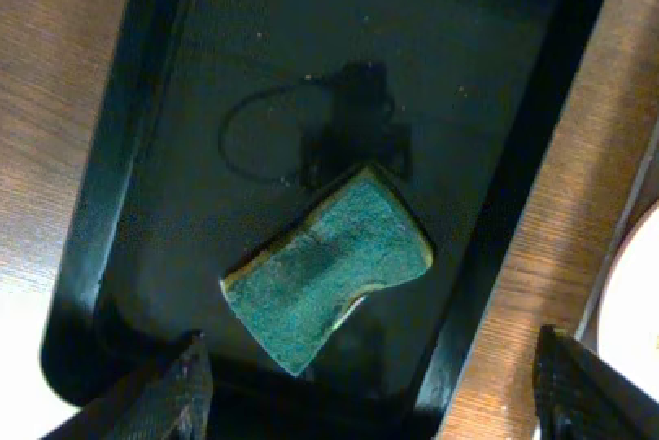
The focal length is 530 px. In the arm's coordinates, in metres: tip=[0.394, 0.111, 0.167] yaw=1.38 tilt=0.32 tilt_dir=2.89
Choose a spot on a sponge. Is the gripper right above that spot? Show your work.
Sponge: at (353, 250)
Spot straight below the gripper: (367, 200)
Gap right in the picture ~ -0.006 m
Gap up in the picture ~ -0.023 m
Picture right, in the arm's axes = (cos(yaw), sin(yaw)) = (cos(1.38), sin(1.38)) = (0.190, 0.982)
Picture up, in the arm's axes = (-sin(yaw), cos(yaw)) = (-0.982, 0.190)
Move = gap right * picture right + gap up * picture up = -0.006 * (0.190, 0.982) + (-0.023) * (-0.982, 0.190) = (0.021, -0.010) m
New position = tip + move = (0.394, 0.111) + (0.021, -0.010) = (0.415, 0.101) m
Distance to move = sqrt(0.021**2 + (-0.010)**2) = 0.023 m
Lined up (within 0.02 m)? 0.023 >= 0.02, so no
